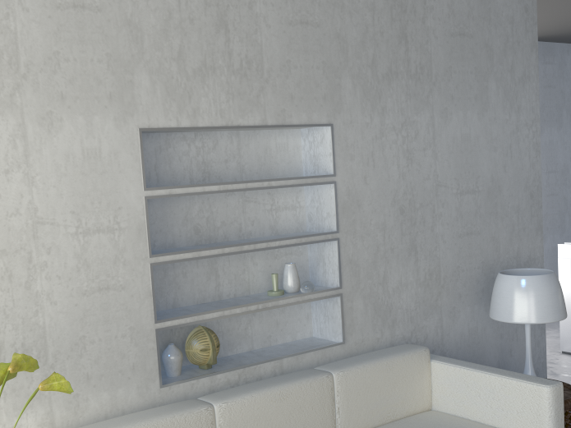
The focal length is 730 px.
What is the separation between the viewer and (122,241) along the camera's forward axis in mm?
2645

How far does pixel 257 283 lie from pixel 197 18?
1168 mm

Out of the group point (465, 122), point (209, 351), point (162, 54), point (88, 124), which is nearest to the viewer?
point (88, 124)

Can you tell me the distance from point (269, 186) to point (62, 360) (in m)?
1.09

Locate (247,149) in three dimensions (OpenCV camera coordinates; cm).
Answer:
(-17, -29, 323)

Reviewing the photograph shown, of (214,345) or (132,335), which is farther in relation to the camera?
(214,345)

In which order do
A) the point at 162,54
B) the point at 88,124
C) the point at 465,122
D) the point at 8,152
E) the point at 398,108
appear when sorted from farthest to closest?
the point at 465,122
the point at 398,108
the point at 162,54
the point at 88,124
the point at 8,152

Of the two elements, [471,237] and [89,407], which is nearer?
[89,407]

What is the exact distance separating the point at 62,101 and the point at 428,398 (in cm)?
203

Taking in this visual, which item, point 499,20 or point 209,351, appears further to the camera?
point 499,20

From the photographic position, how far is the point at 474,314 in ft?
12.5

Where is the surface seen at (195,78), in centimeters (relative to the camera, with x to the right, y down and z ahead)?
(-35, -52, 283)

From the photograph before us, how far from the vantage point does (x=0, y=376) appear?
2.10 m

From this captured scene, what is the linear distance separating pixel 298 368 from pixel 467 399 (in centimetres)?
73

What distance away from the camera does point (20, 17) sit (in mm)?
2423

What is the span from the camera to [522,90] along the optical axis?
4.03 m

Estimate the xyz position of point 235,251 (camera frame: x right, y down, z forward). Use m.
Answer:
(-0.20, 0.15, 2.94)

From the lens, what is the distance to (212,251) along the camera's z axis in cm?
287

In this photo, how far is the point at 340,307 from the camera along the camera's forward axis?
3.28m

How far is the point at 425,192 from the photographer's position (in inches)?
142

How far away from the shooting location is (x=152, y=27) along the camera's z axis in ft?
8.91

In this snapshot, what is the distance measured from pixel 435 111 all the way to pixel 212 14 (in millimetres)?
1301

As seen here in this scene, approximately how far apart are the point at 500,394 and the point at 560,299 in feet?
2.18
